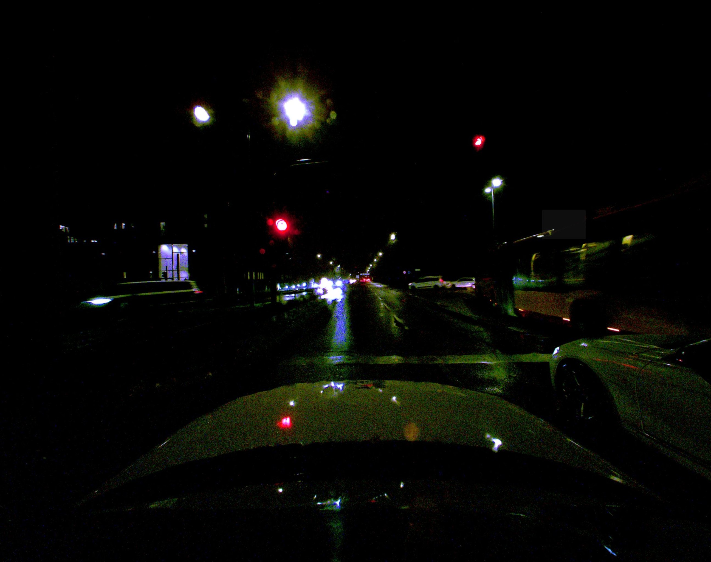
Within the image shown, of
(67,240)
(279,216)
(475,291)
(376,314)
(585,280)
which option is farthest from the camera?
(475,291)

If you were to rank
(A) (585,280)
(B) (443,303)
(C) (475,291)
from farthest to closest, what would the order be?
(C) (475,291)
(B) (443,303)
(A) (585,280)

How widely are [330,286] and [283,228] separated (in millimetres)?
41617

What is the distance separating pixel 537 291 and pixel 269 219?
8.69m

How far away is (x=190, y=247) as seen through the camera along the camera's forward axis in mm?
42638

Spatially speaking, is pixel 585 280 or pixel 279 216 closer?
pixel 585 280

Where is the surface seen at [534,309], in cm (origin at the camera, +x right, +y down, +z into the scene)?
(533, 90, 813)

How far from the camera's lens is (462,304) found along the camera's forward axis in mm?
15235

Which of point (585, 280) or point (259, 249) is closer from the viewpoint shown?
point (585, 280)

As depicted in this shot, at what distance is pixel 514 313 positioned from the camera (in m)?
9.42

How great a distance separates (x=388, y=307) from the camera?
1458 centimetres

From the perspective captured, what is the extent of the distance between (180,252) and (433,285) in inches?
1156

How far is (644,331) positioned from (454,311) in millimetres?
9644

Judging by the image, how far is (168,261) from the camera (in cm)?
2802

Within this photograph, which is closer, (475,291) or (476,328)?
(476,328)

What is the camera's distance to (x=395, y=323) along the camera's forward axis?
9.36 meters

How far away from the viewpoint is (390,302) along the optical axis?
17318 mm

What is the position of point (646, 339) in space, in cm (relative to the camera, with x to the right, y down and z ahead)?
(265, 55, 246)

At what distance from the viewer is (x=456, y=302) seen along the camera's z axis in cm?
1651

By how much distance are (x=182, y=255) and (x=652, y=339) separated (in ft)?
113

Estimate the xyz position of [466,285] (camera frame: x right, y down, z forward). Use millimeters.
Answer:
(13952, 772, 34901)

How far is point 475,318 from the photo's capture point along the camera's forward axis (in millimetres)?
10204

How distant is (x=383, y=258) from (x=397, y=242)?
37.6 feet
